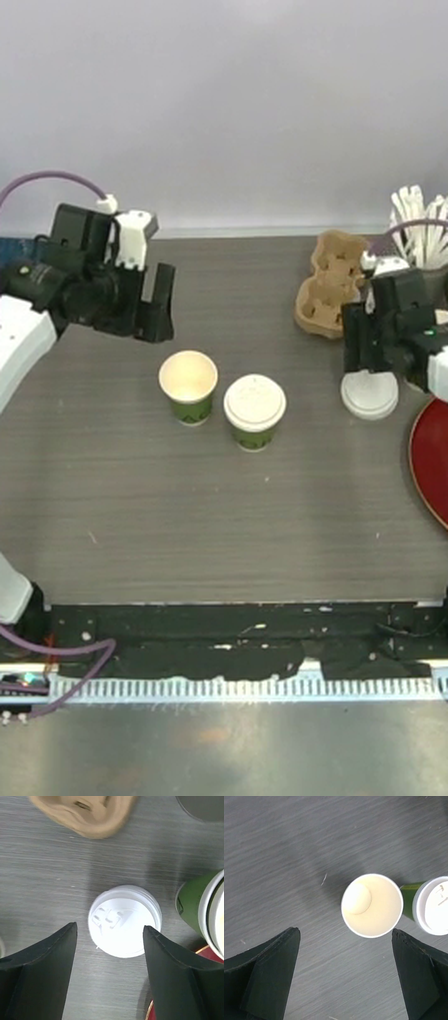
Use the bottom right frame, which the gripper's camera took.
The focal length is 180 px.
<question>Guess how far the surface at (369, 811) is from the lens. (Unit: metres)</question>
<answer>around 0.33 m</answer>
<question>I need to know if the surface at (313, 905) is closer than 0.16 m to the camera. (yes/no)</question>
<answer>no</answer>
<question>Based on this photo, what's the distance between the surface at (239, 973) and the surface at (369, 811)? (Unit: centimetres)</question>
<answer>around 35 cm</answer>
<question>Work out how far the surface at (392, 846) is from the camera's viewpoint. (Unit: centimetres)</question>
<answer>around 35 cm</answer>
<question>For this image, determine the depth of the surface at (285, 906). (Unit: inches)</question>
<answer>around 14 in</answer>
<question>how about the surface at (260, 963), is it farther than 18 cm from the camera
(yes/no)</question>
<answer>no</answer>
